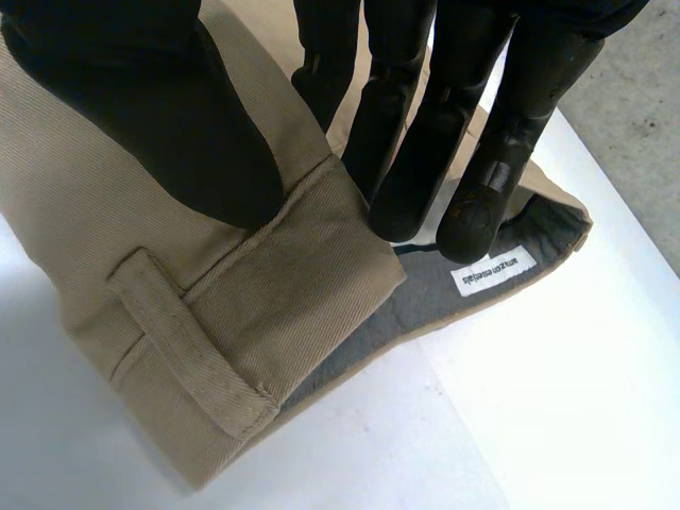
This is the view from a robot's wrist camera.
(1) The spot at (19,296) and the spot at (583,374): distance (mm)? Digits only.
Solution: 333
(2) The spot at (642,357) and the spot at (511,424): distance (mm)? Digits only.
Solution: 237
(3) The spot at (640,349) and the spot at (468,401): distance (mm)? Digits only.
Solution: 272
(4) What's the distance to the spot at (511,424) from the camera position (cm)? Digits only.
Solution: 22.7
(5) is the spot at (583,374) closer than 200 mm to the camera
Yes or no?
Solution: No
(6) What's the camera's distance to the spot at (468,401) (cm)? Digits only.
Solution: 21.4
